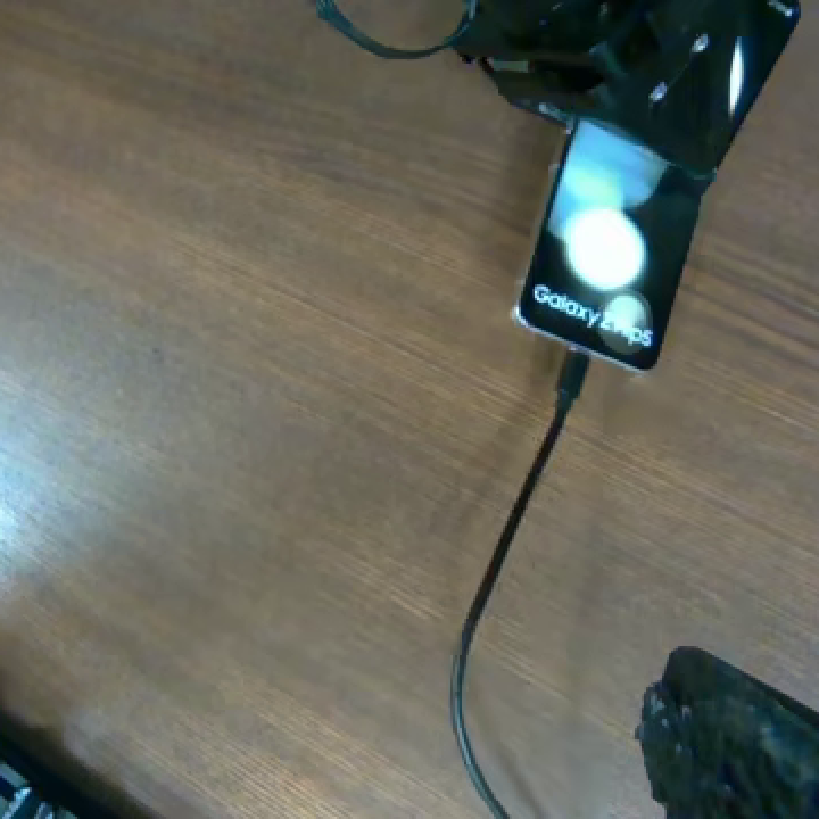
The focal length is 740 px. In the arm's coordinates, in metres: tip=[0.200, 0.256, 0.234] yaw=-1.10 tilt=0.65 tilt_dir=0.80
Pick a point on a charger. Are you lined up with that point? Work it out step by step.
Charger: at (572, 383)
Spot straight below the gripper: (439, 583)
Offset right in the image ≈ 0.060 m
Offset up in the image ≈ 0.087 m
Image right, in the arm's axes = (cos(yaw), sin(yaw)) = (cos(-1.10), sin(-1.10)) = (0.454, -0.891)
Image up, in the arm's axes = (-sin(yaw), cos(yaw)) = (0.891, 0.454)
Move = offset right × image right + offset up × image up = 0.060 × (0.454, -0.891) + 0.087 × (0.891, 0.454) = (0.105, -0.014) m
Target = tip + move = (0.200, 0.256) + (0.105, -0.014) = (0.305, 0.242) m
Distance to move = √(0.105² + (-0.014)²) = 0.106 m
Lined up (within 0.02 m)? 0.106 ≥ 0.02, so no
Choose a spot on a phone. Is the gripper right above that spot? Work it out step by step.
Phone: at (606, 258)
Spot straight below the gripper: (439, 583)
Offset right in the image ≈ 0.076 m
Offset up in the image ≈ 0.140 m
Image right, in the arm's axes = (cos(yaw), sin(yaw)) = (cos(-1.10), sin(-1.10)) = (0.454, -0.891)
Image up, in the arm's axes = (-sin(yaw), cos(yaw)) = (0.891, 0.454)
Move = offset right × image right + offset up × image up = 0.076 × (0.454, -0.891) + 0.140 × (0.891, 0.454) = (0.159, -0.004) m
Target = tip + move = (0.200, 0.256) + (0.159, -0.004) = (0.359, 0.252) m
Distance to move = √(0.159² + (-0.004)²) = 0.159 m
Lined up (within 0.02 m)? 0.159 ≥ 0.02, so no
